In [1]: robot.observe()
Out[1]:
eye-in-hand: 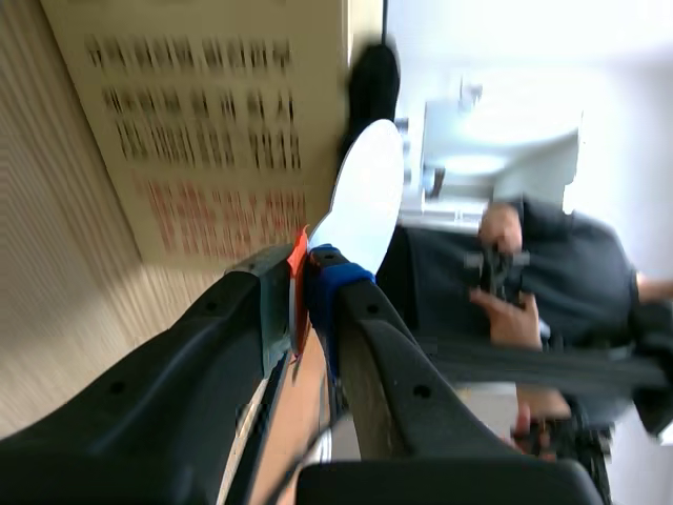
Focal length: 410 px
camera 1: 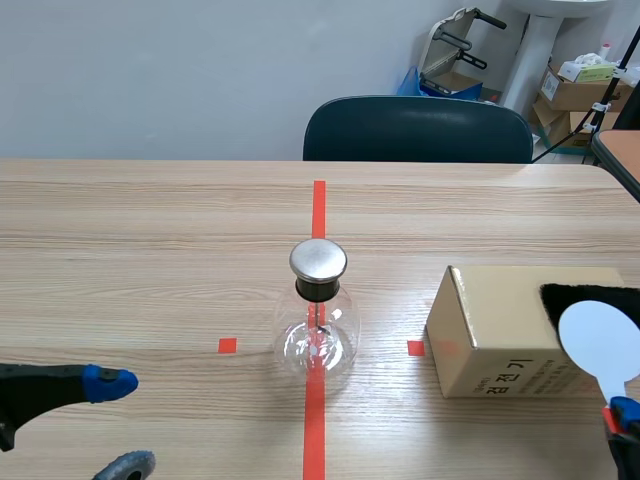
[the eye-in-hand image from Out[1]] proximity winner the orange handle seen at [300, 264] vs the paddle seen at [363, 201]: the orange handle
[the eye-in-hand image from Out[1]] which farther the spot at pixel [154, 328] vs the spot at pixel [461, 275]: the spot at pixel [461, 275]
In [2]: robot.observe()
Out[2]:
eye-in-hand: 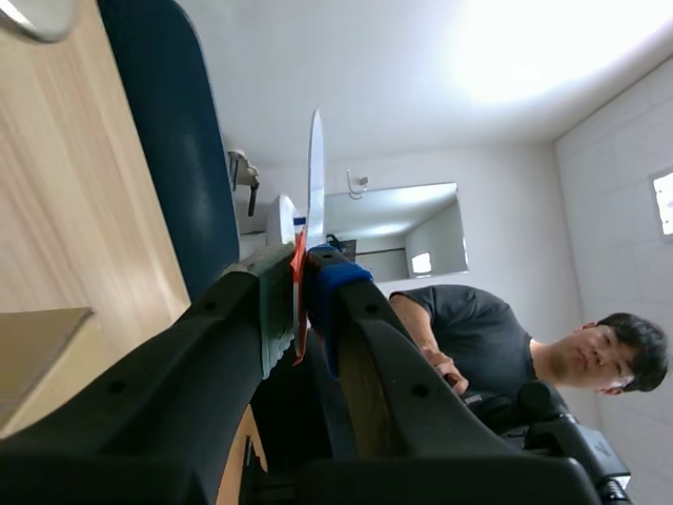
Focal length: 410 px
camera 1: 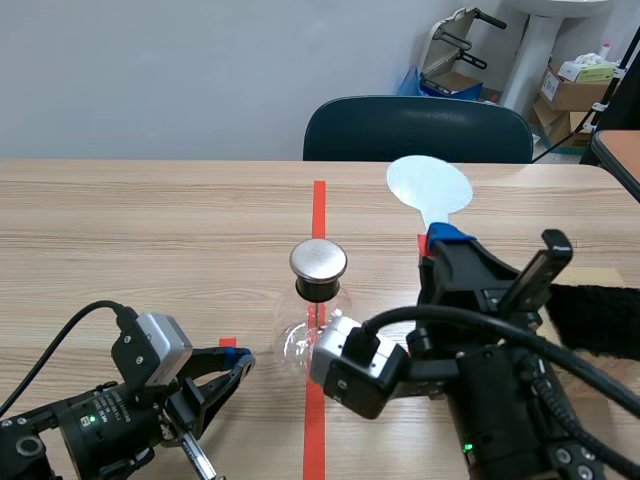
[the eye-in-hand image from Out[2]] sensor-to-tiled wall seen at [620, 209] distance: 236.3 cm
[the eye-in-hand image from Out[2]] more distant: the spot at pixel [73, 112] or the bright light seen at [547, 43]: the bright light seen at [547, 43]
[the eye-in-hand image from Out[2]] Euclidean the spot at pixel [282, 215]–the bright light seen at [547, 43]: 160.6 cm
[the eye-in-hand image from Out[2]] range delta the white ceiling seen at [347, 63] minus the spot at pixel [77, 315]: 157.8 cm
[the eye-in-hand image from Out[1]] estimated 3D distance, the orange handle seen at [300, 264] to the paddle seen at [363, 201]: 5.3 cm
